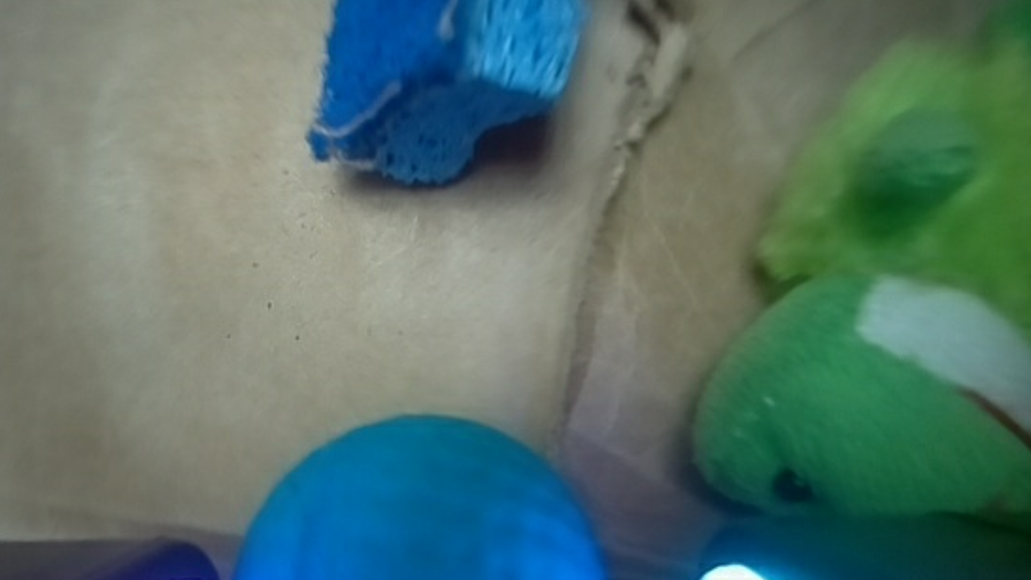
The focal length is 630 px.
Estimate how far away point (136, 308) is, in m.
0.090
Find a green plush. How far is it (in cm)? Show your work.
Location: (877, 397)
Edge pixels: (881, 278), (881, 512)
Size in pixels = 512 − 278 = 234 px
Physical size ≈ 2.3 cm
Distance = focal length × physical size / size in pixels = 630 × 2.3 / 234 = 6.2 cm
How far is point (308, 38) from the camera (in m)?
0.087
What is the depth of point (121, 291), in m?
0.090
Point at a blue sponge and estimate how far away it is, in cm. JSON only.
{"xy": [457, 16], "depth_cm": 5.6}
